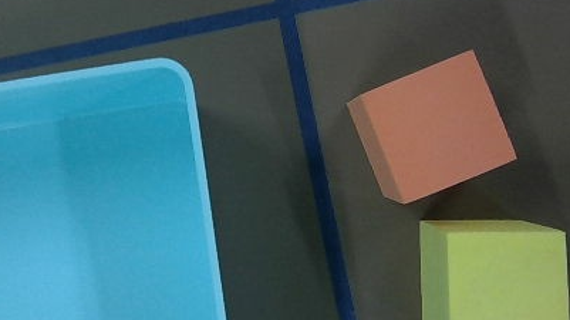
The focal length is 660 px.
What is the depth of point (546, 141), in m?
0.395
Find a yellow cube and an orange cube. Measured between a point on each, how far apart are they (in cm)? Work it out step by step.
Yellow cube: pixel (495, 289), depth ≈ 33.6 cm
Orange cube: pixel (431, 130), depth ≈ 34.0 cm
Difference in the image plane ≈ 8.7 cm
Depth difference = 34.0 − 33.6 = 0.4 cm
Total distance = √(difference in the image plane² + depth difference²) = √(8.7² + 0.4²) = 8.7 cm
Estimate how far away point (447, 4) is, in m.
0.400
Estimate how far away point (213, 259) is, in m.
0.301
